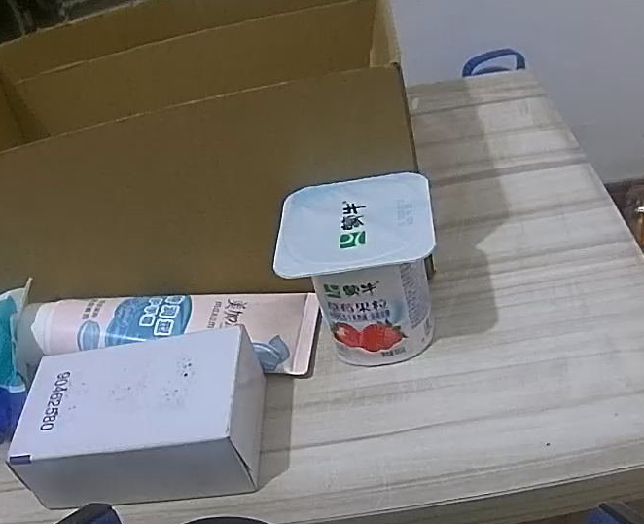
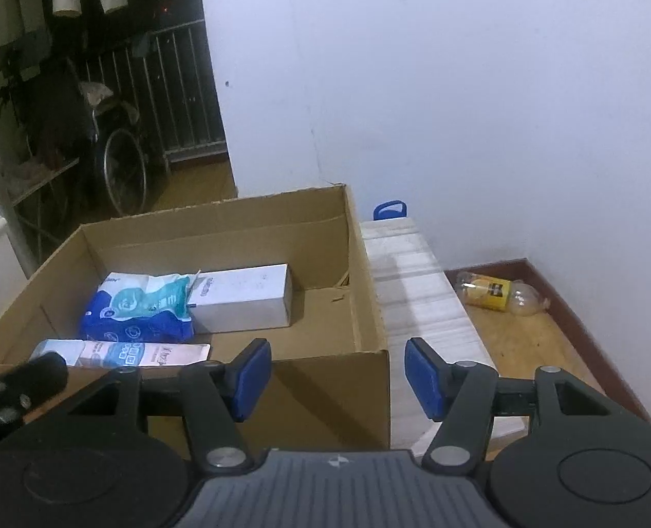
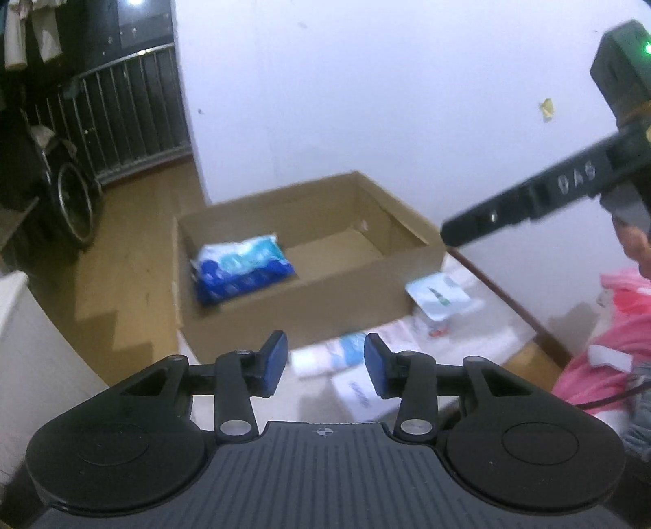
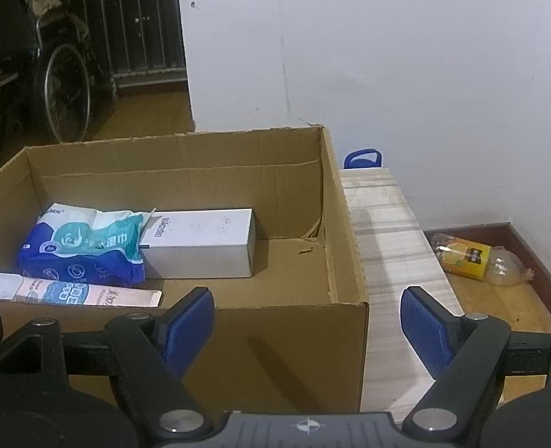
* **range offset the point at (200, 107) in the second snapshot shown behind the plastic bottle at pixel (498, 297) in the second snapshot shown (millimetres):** 1115
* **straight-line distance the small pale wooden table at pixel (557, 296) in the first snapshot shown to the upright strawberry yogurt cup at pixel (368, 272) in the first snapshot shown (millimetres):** 102
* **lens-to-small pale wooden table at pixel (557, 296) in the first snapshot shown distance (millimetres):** 324
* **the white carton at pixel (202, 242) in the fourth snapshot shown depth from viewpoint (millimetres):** 340
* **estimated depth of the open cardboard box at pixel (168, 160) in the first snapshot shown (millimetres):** 314
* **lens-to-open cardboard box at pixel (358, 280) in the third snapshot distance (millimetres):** 309
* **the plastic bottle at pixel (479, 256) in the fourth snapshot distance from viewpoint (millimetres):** 941
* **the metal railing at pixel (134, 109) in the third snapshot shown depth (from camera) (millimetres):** 1559
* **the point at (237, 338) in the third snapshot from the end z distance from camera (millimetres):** 339
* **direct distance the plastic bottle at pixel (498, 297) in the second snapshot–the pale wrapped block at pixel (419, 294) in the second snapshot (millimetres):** 655
